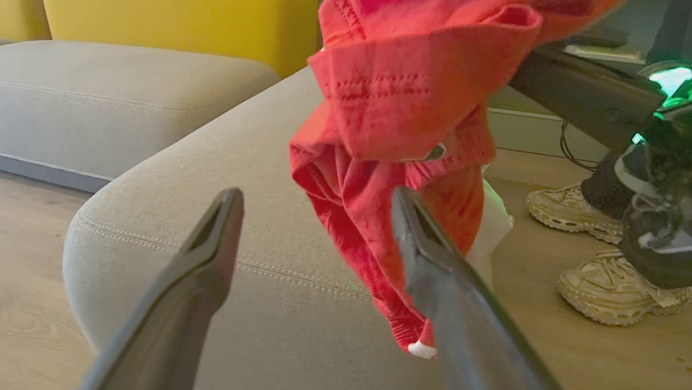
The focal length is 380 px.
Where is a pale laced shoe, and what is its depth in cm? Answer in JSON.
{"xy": [558, 208], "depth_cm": 107.9}
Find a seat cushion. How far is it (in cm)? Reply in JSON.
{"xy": [53, 110], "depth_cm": 95.9}
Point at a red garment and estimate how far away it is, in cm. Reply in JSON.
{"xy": [412, 87], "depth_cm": 12.2}
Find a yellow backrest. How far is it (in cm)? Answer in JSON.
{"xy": [230, 8], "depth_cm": 129.3}
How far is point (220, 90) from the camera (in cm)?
99.9
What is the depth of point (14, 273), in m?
0.83
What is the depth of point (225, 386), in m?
0.48
